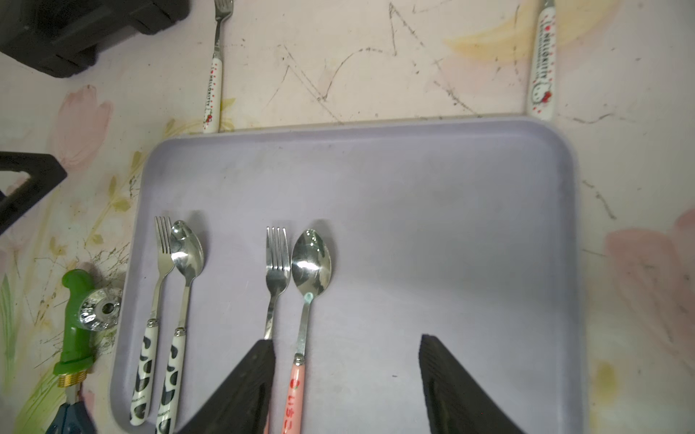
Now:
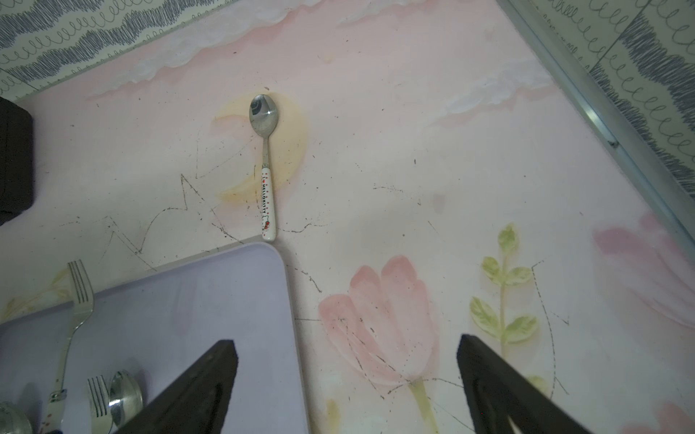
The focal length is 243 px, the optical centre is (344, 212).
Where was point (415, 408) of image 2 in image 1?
out of view
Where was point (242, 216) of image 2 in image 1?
[487, 79]
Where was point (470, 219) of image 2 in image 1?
out of view
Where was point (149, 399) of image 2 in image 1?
[333, 273]
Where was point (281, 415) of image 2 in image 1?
[522, 353]
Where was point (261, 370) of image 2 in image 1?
[498, 291]
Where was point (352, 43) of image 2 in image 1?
out of view
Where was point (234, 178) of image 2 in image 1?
[479, 22]
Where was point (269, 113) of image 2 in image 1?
out of view
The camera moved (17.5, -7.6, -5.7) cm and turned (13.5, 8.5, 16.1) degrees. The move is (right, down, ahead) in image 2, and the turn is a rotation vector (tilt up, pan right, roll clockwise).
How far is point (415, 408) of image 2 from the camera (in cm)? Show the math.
Match in image 1: out of view, so can't triangulate
Estimated depth ≈ 20.1 cm
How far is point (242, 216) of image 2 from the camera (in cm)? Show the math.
Match in image 1: (487, 79)
Lens distortion: small, but non-square pixels can throw off triangulation
Estimated depth ≈ 28.2 cm
